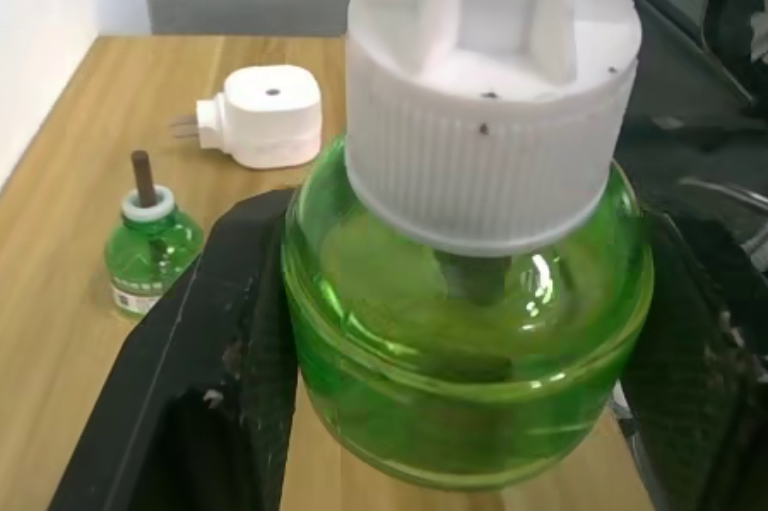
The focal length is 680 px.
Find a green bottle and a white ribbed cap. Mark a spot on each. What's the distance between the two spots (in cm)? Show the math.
Green bottle: at (153, 246), depth ~ 28.7 cm
White ribbed cap: at (495, 35), depth ~ 5.7 cm
Gap in the image plane ~ 11.9 cm
Depth gap = 28.7 - 5.7 = 23.0 cm
Distance = sqrt(gap in the image plane**2 + depth gap**2) = sqrt(11.9**2 + 23.0**2) = 25.9 cm
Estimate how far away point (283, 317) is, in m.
0.074
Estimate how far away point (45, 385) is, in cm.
27.7
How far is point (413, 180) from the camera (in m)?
0.060
